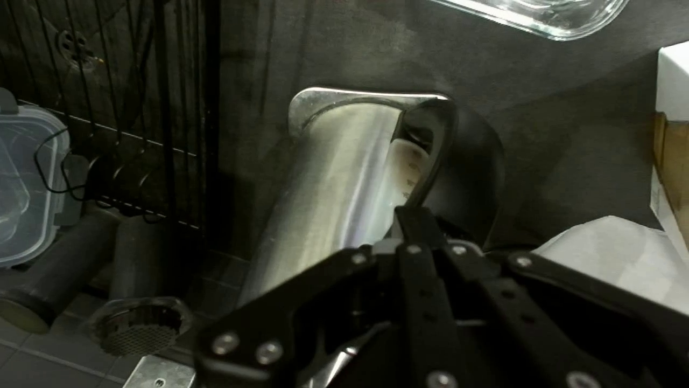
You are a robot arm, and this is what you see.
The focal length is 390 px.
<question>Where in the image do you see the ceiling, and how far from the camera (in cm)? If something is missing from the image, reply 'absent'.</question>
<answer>absent</answer>
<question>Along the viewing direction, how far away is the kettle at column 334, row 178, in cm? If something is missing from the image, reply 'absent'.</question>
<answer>29.4</answer>
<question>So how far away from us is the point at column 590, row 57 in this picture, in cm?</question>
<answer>30.5</answer>
